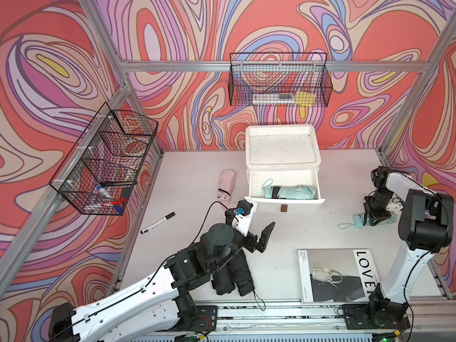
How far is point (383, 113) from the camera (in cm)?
110.7
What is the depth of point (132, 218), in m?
1.023
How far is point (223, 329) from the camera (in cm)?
73.2
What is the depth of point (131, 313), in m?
0.462
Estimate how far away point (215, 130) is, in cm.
117.8
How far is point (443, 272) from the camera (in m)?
0.868
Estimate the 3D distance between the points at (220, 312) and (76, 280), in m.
0.454
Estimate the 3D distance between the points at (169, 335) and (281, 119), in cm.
94.4
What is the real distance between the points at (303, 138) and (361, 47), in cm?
39.7
